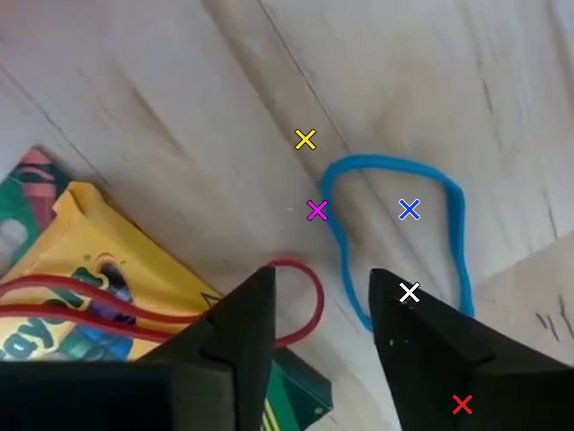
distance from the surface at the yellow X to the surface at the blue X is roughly 3.7 cm
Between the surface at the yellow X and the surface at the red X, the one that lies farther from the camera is the surface at the yellow X.
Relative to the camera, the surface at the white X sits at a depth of 8.8 cm.
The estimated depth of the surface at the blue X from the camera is 11.2 cm.
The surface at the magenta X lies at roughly 10.9 cm from the camera.
